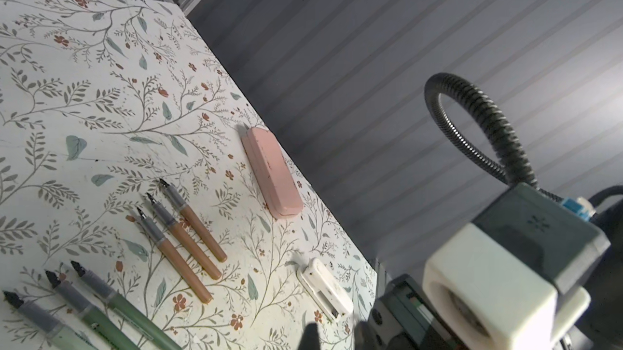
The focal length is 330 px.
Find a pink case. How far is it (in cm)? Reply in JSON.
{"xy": [262, 146], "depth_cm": 57.7}
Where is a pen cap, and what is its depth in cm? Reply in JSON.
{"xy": [46, 322], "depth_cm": 23.5}
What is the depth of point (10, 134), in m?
0.29
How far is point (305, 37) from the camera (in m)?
0.69
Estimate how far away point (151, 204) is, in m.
0.36
